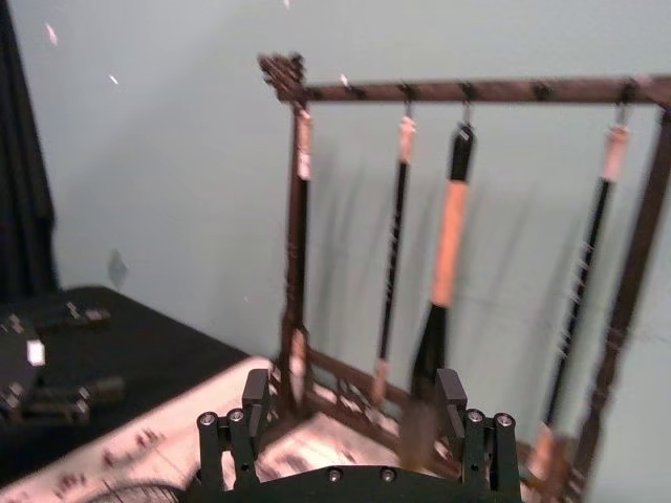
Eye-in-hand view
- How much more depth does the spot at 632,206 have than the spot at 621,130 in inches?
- Just about 4.4 inches.
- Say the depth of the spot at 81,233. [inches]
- Roughly 32.2 inches from the viewpoint.
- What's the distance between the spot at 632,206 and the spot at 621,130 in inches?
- The distance is about 5.7 inches.
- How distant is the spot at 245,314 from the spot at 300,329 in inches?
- That's roughly 9.4 inches.
